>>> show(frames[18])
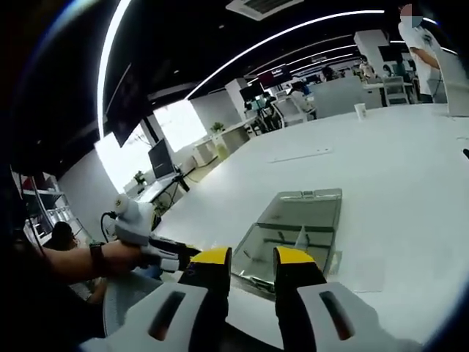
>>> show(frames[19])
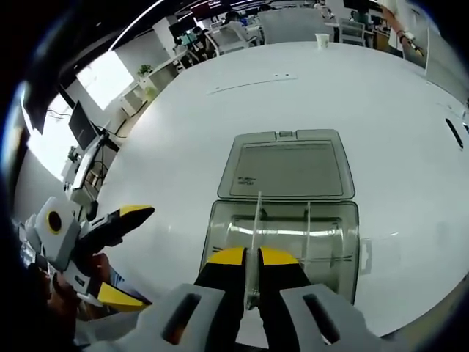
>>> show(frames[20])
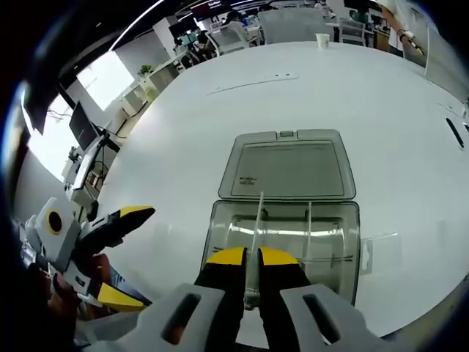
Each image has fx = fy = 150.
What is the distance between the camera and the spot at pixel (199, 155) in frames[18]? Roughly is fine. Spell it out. Four hundred fifty-eight centimetres
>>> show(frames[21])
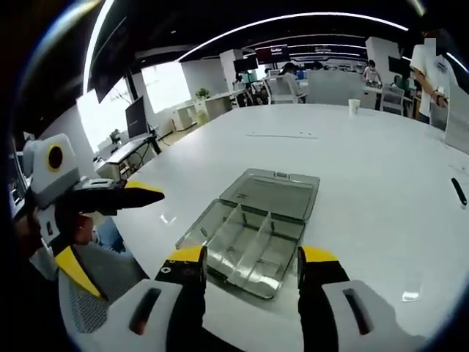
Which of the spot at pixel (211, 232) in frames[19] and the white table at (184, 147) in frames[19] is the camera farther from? The white table at (184, 147) in frames[19]
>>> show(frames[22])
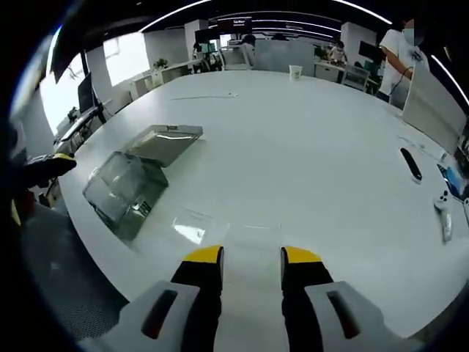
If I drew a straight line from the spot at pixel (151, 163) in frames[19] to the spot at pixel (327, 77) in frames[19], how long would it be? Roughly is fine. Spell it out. Fifty-five centimetres
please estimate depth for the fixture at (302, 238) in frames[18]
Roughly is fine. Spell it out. Twenty-three centimetres
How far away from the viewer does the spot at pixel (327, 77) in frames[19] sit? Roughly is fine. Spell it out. Thirty-three centimetres
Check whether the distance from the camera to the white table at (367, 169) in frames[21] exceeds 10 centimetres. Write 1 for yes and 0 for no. 1
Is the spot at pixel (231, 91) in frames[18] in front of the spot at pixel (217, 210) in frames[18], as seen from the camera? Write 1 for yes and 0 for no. 0
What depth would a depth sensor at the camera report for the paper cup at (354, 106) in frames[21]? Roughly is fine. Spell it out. Sixty-two centimetres
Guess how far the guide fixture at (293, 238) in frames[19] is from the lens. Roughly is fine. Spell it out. Seventeen centimetres
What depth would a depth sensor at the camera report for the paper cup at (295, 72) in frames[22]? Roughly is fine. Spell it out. Sixty-four centimetres
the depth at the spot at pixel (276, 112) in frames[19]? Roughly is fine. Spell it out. Thirty centimetres
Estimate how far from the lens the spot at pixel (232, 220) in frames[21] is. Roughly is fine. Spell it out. Twenty-four centimetres
